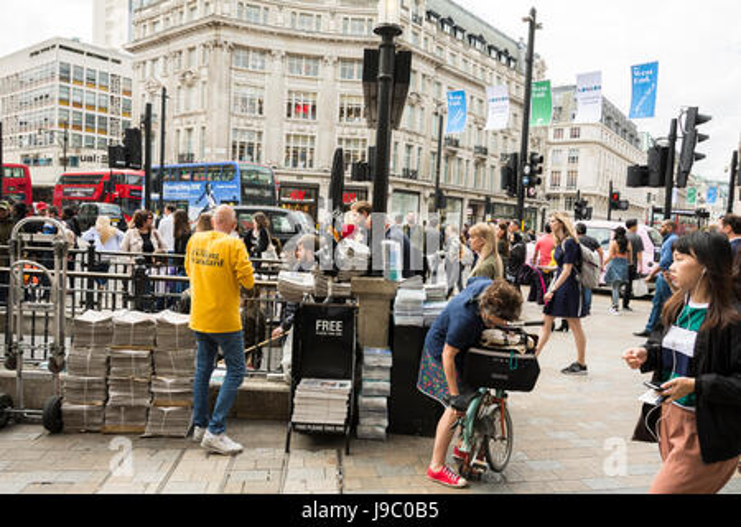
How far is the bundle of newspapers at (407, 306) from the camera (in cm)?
478.1
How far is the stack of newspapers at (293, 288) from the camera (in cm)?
465.2
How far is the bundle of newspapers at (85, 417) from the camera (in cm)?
467.2
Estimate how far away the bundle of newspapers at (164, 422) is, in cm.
464.5
